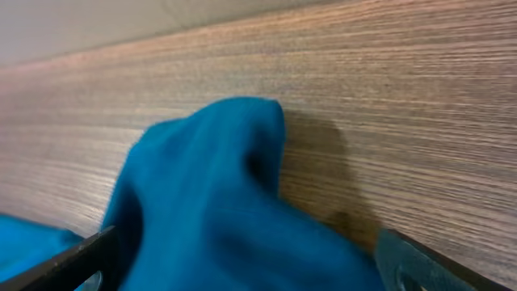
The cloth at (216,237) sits 5 cm from the gripper's fingertips.
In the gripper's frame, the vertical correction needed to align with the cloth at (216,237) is 3 cm down.
